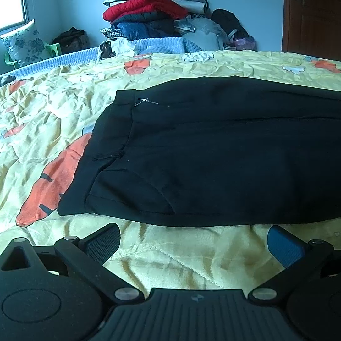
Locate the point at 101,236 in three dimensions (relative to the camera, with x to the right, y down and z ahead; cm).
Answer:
(-3.7, 3.4, 11.7)

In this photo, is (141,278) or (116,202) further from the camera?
(116,202)

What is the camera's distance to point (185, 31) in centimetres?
176.0

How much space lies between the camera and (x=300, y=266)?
70mm

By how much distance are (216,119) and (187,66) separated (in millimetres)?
353

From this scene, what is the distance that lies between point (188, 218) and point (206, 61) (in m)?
0.533

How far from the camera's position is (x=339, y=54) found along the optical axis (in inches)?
73.69

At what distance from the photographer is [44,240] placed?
21.0 centimetres

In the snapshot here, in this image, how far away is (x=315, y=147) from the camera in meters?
0.245

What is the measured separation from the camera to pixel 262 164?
237mm

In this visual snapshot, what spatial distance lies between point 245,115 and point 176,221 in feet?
0.558

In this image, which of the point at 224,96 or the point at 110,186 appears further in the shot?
the point at 224,96

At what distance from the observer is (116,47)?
2.972 feet

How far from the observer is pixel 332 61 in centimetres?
57.3

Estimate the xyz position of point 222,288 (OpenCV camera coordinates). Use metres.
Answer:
(0.036, 0.088, 0.157)

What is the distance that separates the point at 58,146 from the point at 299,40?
8.432 feet

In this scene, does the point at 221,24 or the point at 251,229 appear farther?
the point at 221,24
